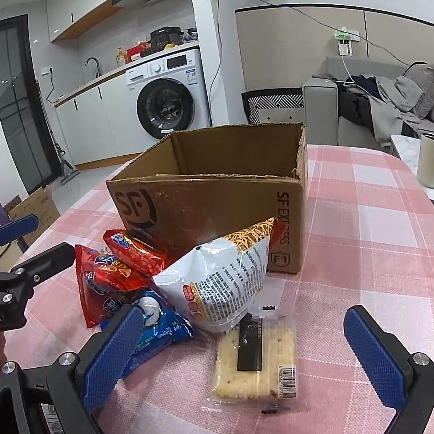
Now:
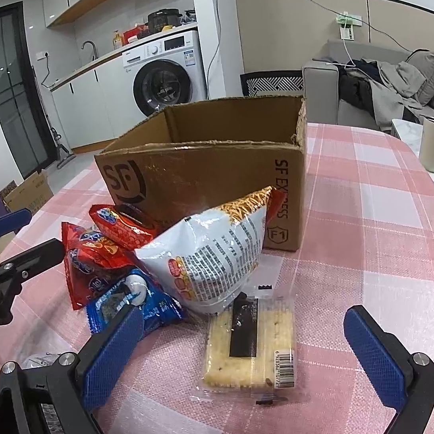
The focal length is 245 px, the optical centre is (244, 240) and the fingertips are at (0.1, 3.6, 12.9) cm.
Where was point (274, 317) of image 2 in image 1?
[277, 335]
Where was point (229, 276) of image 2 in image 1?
[237, 299]
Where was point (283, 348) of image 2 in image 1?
[285, 362]
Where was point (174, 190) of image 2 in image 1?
[183, 217]
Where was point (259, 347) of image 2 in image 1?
[264, 362]
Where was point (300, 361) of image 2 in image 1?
[301, 375]
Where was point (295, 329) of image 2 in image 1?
[296, 346]
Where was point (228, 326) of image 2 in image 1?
[236, 344]
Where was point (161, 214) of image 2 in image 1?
[171, 239]
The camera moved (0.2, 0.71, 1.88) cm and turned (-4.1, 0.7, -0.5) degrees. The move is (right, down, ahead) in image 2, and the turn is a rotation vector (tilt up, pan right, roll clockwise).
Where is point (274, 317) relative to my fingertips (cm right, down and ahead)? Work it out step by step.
Match in image 1: (277, 335)
Lens distortion: small
Corrected for the turn = (277, 335) rotated by (4.1, -0.7, 0.5) degrees = (272, 315)
Shift in x = 272 - 274 = -2 px, too small to triangulate
Depth ≈ 17.5 cm
Right of the camera ≈ 2.3 cm
Down from the camera ≈ 5.8 cm
From the fingertips = (right, down, depth) - fingertips = (2.3, 5.8, 17.5) - (0.1, 3.6, 12.9) = (2.2, 2.2, 4.6) cm
Between the fingers? no
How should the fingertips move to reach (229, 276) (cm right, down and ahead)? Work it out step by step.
Match in image 1: (237, 299)
Lens distortion: small
Corrected for the turn = (237, 299) rotated by (4.1, -0.7, 0.5) degrees = (234, 281)
Shift in x = 234 - 229 = 5 px, too small to triangulate
Depth ≈ 15.8 cm
Right of the camera = (x - centre x) * depth / focal length = (229 - 244) * 15.8 / 245 = -1.0 cm
Down from the camera = (y - centre y) * depth / focal length = (276 - 240) * 15.8 / 245 = 2.3 cm
From the fingertips = (right, down, depth) - fingertips = (-1.0, 2.3, 15.8) - (0.1, 3.6, 12.9) = (-1.1, -1.3, 2.9) cm
Between the fingers? no
